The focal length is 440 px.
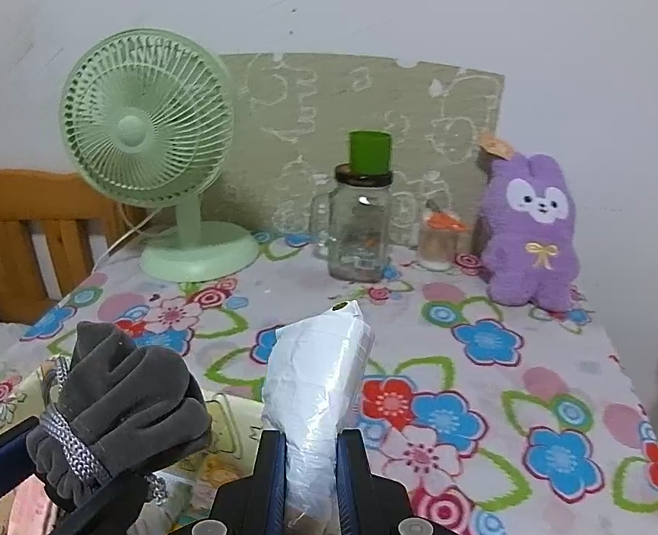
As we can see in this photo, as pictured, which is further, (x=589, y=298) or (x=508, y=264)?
(x=589, y=298)

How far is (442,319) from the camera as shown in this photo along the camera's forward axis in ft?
1.64

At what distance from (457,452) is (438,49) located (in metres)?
0.51

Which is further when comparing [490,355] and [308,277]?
[308,277]

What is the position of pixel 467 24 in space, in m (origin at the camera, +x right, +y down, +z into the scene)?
(0.191, -0.342, 0.531)

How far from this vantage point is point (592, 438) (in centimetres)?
33.3

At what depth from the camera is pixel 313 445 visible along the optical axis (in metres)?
0.11

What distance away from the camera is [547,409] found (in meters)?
0.37

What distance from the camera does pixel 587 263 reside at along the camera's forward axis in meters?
0.65

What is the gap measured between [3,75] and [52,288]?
1.549 ft

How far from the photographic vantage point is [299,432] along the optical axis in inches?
4.44

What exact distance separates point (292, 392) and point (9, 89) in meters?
0.89

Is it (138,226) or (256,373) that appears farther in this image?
(138,226)

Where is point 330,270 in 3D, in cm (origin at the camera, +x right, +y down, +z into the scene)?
(0.2, 0.3, 57.8)

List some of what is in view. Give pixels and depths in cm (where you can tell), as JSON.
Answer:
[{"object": "purple plush rabbit", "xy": [529, 228], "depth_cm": 52.3}, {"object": "glass jar", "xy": [359, 228]}, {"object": "flowered cloth", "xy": [493, 387], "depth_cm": 39.6}, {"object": "smaller jar", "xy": [439, 243], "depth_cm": 58.8}, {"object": "white plastic-wrapped packet", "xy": [316, 387], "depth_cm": 11.8}, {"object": "green desk fan", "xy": [154, 142], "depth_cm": 43.5}]

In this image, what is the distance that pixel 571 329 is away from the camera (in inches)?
19.52

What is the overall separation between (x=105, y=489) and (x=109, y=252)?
754mm

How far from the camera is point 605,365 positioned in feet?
1.42
